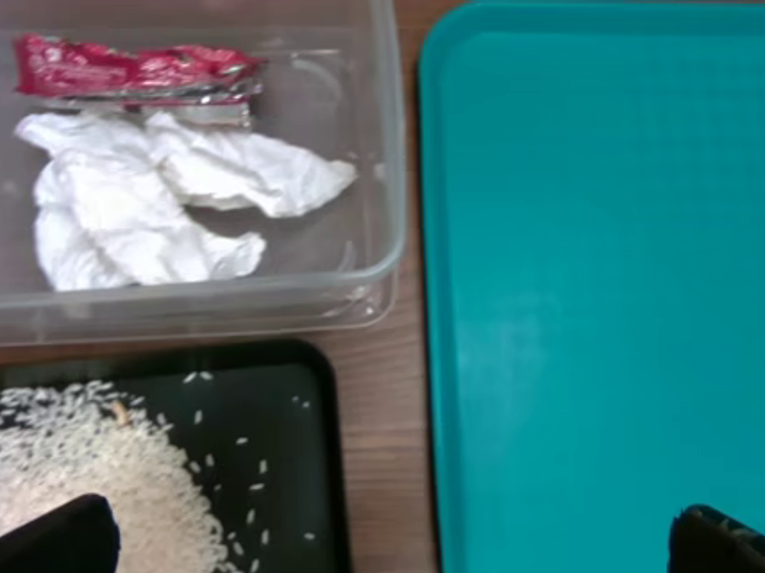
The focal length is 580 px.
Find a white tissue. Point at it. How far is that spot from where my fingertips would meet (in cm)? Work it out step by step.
Where the fingertips would meet: at (390, 528), depth ≈ 9.5 cm
White tissue: at (229, 168), depth ≈ 30.4 cm
Forward = object depth - fingertip depth = 30.4 - 9.5 = 20.9 cm
Right of the fingertips ≈ -8.6 cm
Down from the fingertips ≈ -11.5 cm
Distance = √(forward² + right² + down²) = √(20.9² + (-8.6)² + (-11.5)²) = 25.4 cm
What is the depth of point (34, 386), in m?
0.320
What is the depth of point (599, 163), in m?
0.368
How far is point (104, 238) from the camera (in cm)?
28.8
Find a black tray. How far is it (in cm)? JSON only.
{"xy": [265, 400], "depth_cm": 32.8}
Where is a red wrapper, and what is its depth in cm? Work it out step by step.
Pixel: (67, 70)
Edge pixels: (19, 64), (252, 80)
Apparent size = √((252 - 19)² + (80 - 64)²) = 234 px
True size ≈ 12.2 cm
Distance from the camera = focal length · true size / apparent size = 580 · 12.2 / 234 = 30.2 cm
